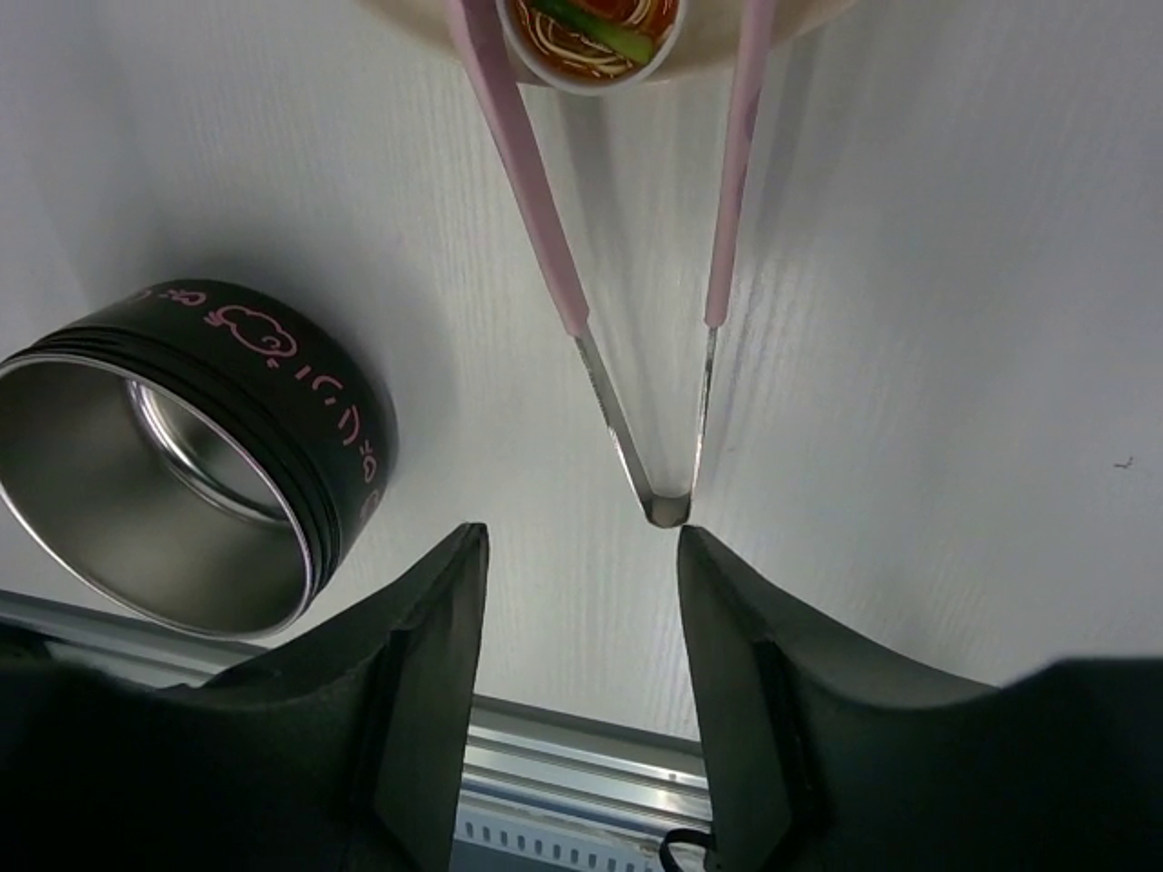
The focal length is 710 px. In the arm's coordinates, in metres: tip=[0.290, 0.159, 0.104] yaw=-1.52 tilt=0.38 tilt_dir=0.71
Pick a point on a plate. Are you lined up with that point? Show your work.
Plate: pixel (709, 40)
Where the gripper would land: (654, 345)
Offset right in the picture ≈ 0.011 m
Offset up in the picture ≈ 0.087 m
Picture right, in the arm's axes = (cos(yaw), sin(yaw)) = (cos(-1.52), sin(-1.52)) = (0.051, -0.999)
Picture up, in the arm's axes = (-sin(yaw), cos(yaw)) = (0.999, 0.051)
Move = offset right × picture right + offset up × picture up = 0.011 × (0.051, -0.999) + 0.087 × (0.999, 0.051) = (0.087, -0.007) m
Goal = tip + move = (0.290, 0.159) + (0.087, -0.007) = (0.377, 0.152) m
Length of the move = √(0.087² + (-0.007)²) = 0.087 m
Lined up (within 0.02 m)? 0.087 ≥ 0.02, so no
